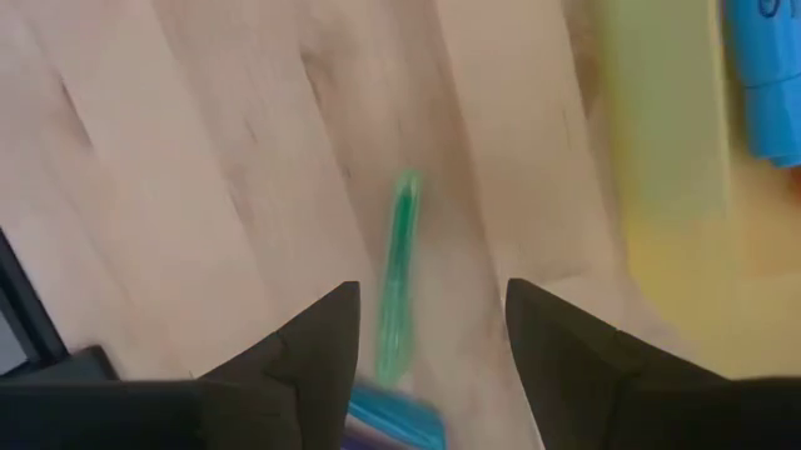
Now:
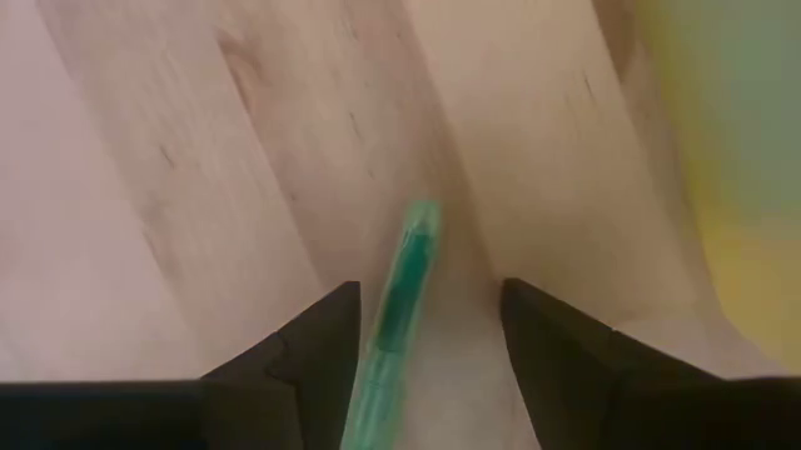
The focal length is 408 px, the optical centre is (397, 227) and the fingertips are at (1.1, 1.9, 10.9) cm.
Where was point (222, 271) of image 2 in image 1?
[287, 223]
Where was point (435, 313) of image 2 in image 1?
[434, 241]
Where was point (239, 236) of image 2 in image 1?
[303, 198]
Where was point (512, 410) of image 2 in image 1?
[489, 327]
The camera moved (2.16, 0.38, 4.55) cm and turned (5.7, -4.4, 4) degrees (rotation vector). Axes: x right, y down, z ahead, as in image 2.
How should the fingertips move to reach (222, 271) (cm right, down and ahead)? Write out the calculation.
Match in image 1: (287, 223)
Lens distortion: small
With the camera's turn undone = (287, 223) rotated by (-5.7, 4.4, -4) degrees = (321, 270)
Parallax in x = 321 - 222 = 99 px
Pixels from centre = 321 - 397 = -76 px
Depth = (focal length × move right - pixels from centre × move ahead) / parallax = (408 × 2.16 - (-76) × 4.55) / 99 = (881.28 - (-345.8)) / 99 = 1227.08 / 99 = 12.4 cm
Right of the camera = (x - centre x) × depth / focal length = (222 - 397) × 12.4 / 408 = -5.3 cm
Down from the camera = (y - centre y) × depth / focal length = (271 - 227) × 12.4 / 408 = 1.3 cm
Offset = (right, down, depth) - fingertips = (-5.3, 1.3, 12.4) - (1.1, 1.9, 10.9) = (-6.4, -0.6, 1.5) cm
Is that point where the fingertips would close? no
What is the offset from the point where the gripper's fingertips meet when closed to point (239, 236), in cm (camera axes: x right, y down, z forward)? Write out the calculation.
Match in image 1: (303, 198)
Lens distortion: small
With the camera's turn undone = (303, 198) rotated by (-5.7, 4.4, -4) degrees = (335, 244)
Parallax in x = 335 - 239 = 96 px
Pixels from centre = 335 - 397 = -62 px
Depth = (focal length × move right - pixels from centre × move ahead) / parallax = (408 × 2.16 - (-62) × 4.55) / 96 = (881.28 - (-282.1)) / 96 = 1163.38 / 96 = 12.1 cm
Right of the camera = (x - centre x) × depth / focal length = (239 - 397) × 12.1 / 408 = -4.7 cm
Down from the camera = (y - centre y) × depth / focal length = (236 - 227) × 12.1 / 408 = 0.3 cm
Offset = (right, down, depth) - fingertips = (-4.7, 0.3, 12.1) - (1.1, 1.9, 10.9) = (-5.8, -1.6, 1.2) cm
Is that point where the fingertips would close? no
